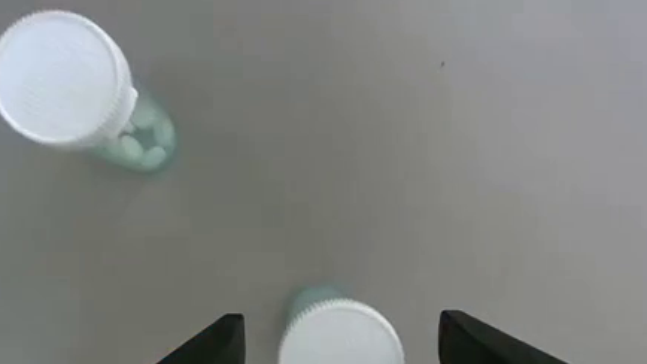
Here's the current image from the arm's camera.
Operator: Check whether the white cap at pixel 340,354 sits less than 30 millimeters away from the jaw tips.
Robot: yes
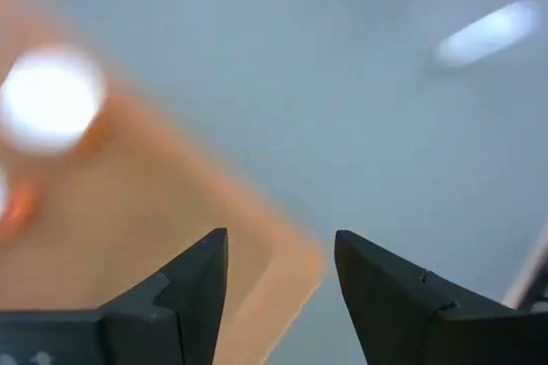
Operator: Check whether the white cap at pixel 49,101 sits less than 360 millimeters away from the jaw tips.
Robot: yes
